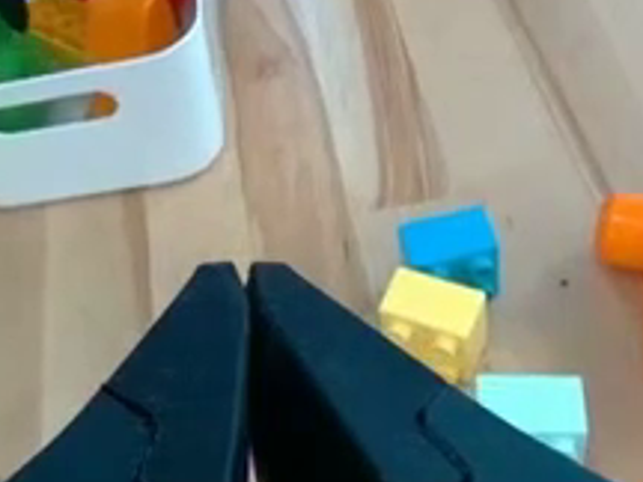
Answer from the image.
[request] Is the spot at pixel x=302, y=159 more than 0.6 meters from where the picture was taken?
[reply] no
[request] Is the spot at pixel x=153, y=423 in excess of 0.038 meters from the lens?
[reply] yes
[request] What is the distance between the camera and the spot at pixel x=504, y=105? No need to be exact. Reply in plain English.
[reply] In camera coordinates, the spot at pixel x=504, y=105 has a depth of 0.44 meters.
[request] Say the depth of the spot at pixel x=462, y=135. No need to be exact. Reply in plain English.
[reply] The distance from the camera to the spot at pixel x=462, y=135 is 0.43 meters.
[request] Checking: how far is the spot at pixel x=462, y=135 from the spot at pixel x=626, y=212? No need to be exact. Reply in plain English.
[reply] The spot at pixel x=626, y=212 lies at a distance from the spot at pixel x=462, y=135 of about 0.09 meters.
